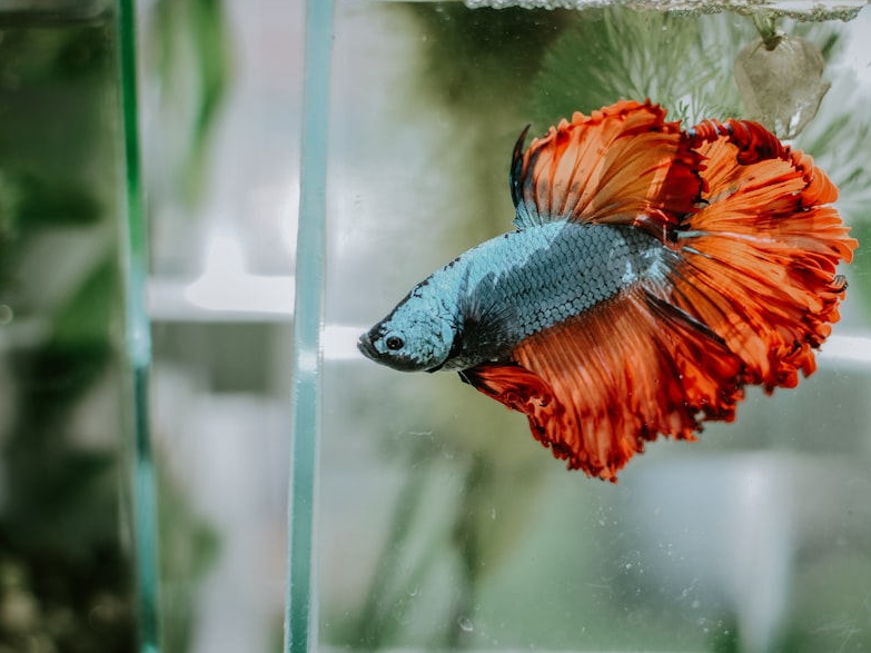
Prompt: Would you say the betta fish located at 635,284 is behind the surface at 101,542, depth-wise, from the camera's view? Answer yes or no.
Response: no

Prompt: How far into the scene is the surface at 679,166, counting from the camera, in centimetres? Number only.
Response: 13.2

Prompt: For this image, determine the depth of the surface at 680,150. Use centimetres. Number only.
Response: 13.3

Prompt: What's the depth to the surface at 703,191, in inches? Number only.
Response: 5.2

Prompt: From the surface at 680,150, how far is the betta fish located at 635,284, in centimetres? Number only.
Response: 1.7

